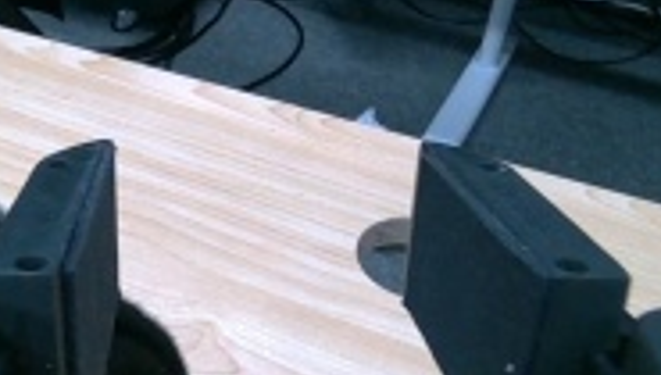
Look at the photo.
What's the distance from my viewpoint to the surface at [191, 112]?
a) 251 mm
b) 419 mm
b
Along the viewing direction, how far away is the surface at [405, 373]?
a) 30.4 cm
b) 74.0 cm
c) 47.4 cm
a
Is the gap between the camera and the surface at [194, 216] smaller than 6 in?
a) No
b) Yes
a
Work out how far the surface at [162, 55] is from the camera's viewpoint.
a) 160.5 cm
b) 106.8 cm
a
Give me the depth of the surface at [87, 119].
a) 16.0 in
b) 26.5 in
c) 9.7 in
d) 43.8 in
a
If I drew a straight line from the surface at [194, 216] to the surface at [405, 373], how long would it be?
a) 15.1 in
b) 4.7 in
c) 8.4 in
b
